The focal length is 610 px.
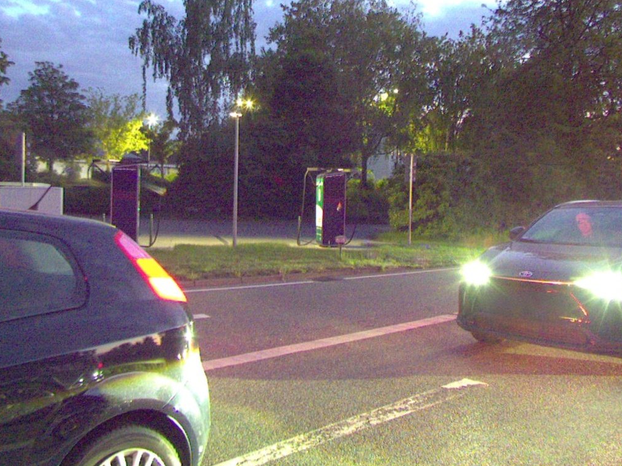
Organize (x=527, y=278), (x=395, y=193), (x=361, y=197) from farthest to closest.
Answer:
(x=361, y=197), (x=395, y=193), (x=527, y=278)

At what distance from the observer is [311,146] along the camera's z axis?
35270mm

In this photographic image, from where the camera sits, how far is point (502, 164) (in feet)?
99.5

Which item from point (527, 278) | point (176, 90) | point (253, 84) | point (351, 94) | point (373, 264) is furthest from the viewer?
point (351, 94)

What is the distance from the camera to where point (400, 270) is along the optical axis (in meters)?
14.2

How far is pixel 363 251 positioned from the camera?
1752 cm

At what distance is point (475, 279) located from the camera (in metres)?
6.67

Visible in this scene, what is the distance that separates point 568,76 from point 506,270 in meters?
31.6

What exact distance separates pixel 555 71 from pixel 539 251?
32.8 metres

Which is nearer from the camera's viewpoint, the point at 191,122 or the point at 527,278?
the point at 527,278

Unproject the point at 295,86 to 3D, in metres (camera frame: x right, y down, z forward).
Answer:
(-0.91, -8.38, 36.12)

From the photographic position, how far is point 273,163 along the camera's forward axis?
36229 millimetres

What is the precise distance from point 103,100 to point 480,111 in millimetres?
39843

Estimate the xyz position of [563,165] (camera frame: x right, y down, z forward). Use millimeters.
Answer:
(11485, -2998, 29319)

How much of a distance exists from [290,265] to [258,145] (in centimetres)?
2381

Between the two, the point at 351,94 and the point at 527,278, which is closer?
the point at 527,278

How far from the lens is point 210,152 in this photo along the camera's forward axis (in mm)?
34960

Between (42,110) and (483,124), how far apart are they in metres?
36.5

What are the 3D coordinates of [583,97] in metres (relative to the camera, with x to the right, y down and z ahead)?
(14.14, -6.86, 33.39)

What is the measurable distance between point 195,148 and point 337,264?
22171 millimetres

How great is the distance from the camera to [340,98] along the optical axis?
37.3 m

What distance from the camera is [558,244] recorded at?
6.80 metres
